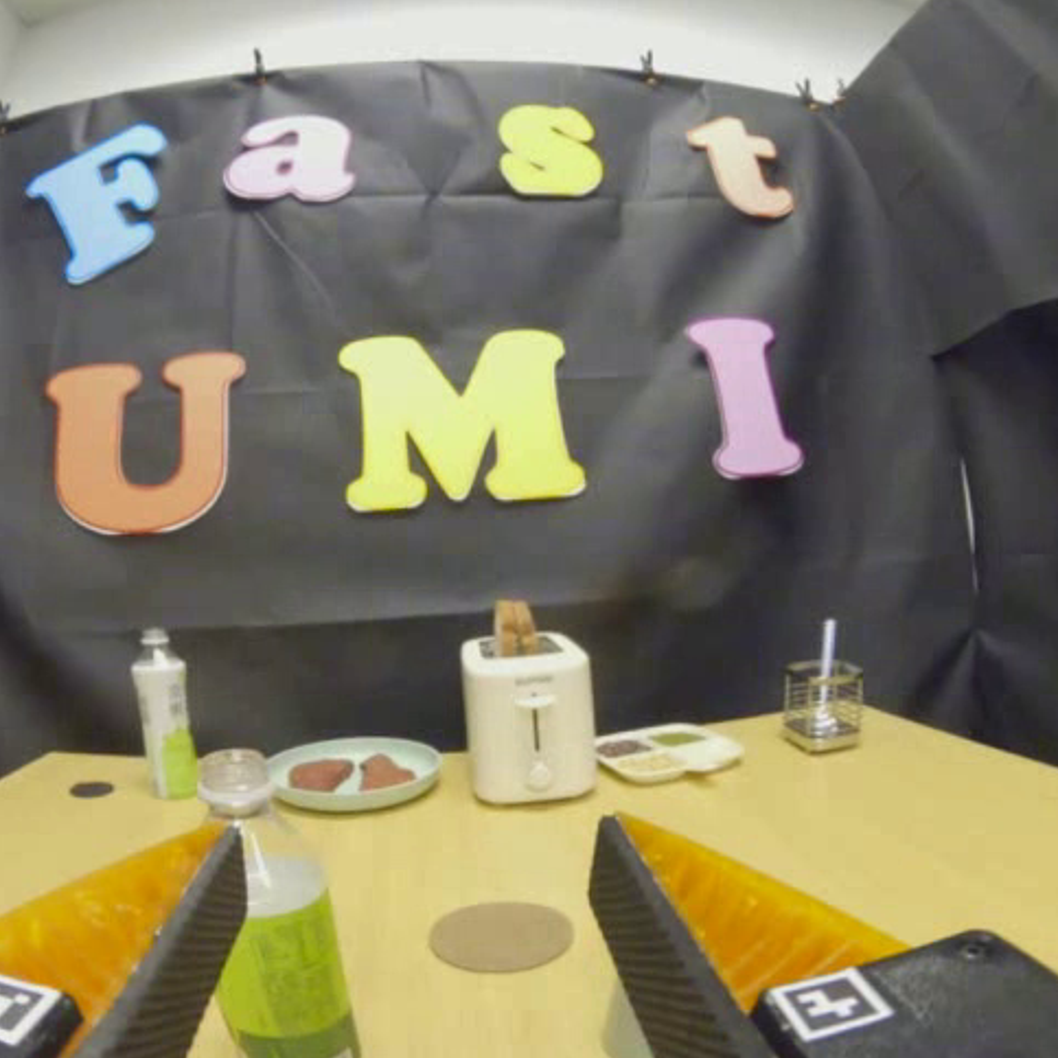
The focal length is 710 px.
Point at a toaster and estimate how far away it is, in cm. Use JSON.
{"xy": [529, 717], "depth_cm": 65.6}
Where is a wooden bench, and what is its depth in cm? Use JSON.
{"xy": [978, 846], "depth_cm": 36.0}
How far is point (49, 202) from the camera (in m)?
1.000
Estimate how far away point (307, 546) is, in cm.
97.2
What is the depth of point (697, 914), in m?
0.100
